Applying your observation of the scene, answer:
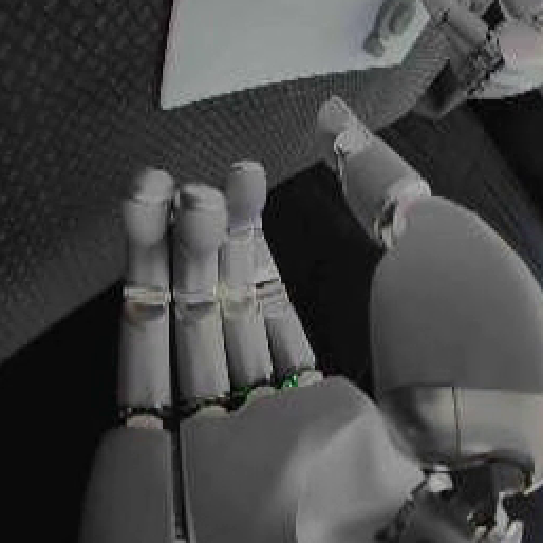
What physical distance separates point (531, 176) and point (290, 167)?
108.89 inches

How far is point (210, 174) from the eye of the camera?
0.912ft

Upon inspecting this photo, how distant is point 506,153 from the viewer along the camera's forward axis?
184.5 cm

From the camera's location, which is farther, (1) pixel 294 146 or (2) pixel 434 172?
(2) pixel 434 172

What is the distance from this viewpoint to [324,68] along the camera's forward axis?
25.3 centimetres

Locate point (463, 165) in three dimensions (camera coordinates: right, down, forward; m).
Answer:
(1.418, -0.603, 1.715)

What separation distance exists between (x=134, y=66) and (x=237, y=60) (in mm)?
75

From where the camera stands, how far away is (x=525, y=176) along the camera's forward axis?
185.4 centimetres

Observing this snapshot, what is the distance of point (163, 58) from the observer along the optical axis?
0.144 meters

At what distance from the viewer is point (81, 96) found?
0.125m

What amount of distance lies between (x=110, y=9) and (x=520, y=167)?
9.700 ft

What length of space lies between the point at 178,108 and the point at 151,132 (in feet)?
0.077

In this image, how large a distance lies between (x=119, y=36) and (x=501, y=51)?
0.263 metres

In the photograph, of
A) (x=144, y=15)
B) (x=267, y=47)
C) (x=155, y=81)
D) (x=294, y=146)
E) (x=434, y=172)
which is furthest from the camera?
(x=434, y=172)

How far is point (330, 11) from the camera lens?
7.35 inches

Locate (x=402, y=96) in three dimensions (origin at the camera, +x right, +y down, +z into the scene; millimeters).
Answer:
(286, -310, 530)

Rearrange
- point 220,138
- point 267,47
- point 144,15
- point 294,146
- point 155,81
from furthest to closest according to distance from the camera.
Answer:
point 294,146
point 220,138
point 267,47
point 155,81
point 144,15

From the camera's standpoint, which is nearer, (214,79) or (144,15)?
(144,15)

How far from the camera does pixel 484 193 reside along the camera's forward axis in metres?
1.738

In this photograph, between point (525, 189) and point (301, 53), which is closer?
point (301, 53)

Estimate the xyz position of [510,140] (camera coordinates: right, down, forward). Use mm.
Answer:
(2053, -861, 1760)

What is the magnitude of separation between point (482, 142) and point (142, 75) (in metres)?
2.554

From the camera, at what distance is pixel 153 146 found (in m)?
0.195
